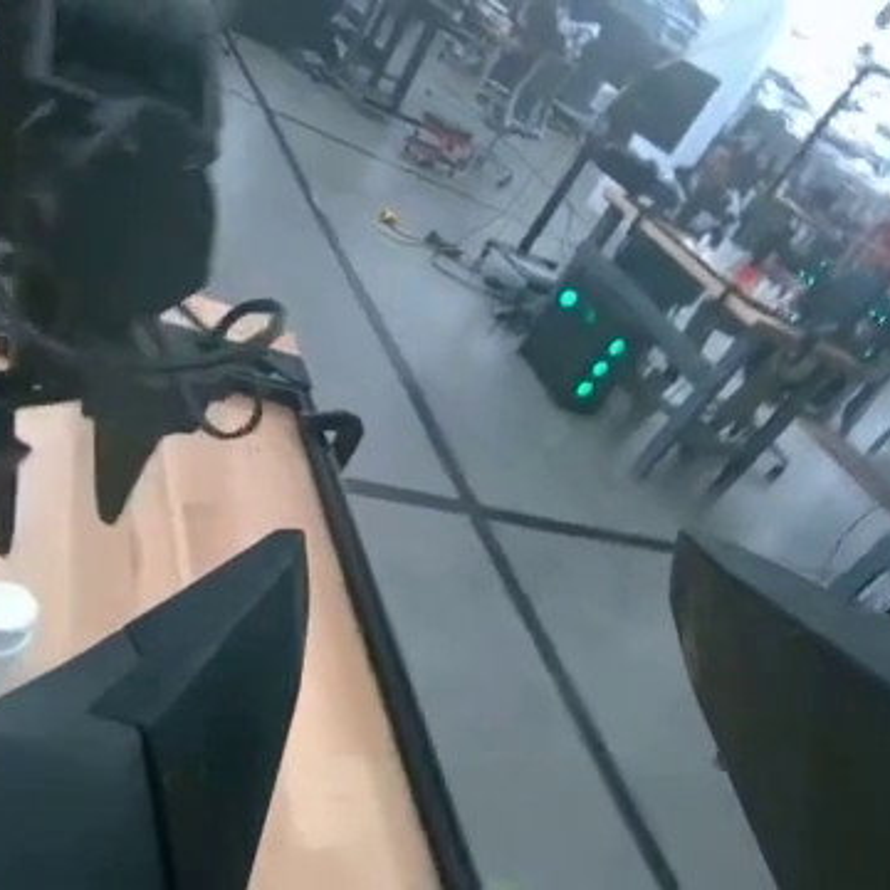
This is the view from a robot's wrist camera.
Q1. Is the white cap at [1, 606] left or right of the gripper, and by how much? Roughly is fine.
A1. Best guess: 242 mm to the left.

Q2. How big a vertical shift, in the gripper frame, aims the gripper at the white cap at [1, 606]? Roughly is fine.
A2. 199 mm down in the tool frame.

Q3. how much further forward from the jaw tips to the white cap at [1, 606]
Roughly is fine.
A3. Looks like 303 mm.

